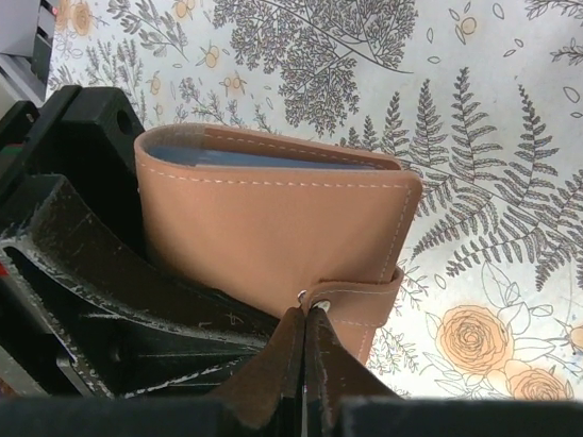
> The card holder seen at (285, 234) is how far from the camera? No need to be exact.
It's 12 cm away.
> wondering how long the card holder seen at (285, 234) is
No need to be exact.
Approximately 8 cm.
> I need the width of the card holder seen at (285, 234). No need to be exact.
It measures about 5 cm.
